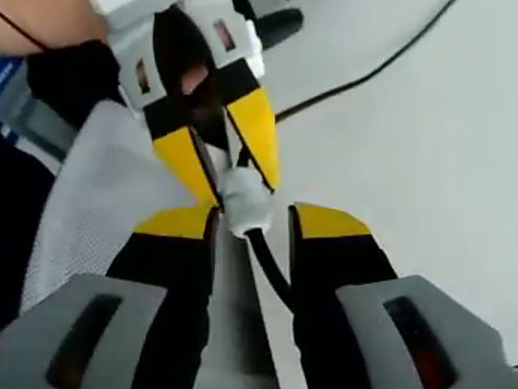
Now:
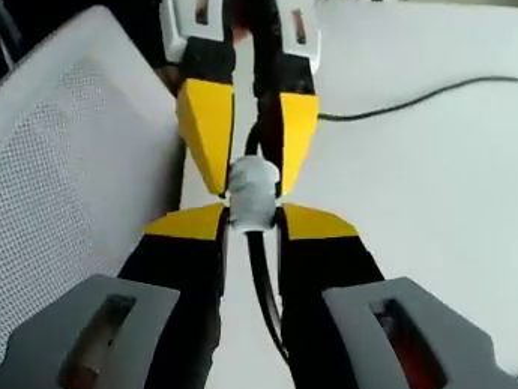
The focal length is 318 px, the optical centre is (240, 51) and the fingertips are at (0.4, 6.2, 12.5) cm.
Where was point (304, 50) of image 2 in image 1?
[236, 54]
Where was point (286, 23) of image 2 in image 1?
[212, 40]
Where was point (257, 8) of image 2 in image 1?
[189, 44]
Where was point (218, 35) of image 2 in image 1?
[161, 92]
